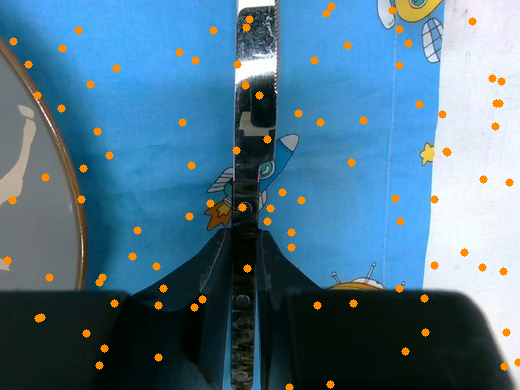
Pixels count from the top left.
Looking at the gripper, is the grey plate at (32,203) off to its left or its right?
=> left
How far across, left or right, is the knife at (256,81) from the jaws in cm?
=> 0.5 to the right
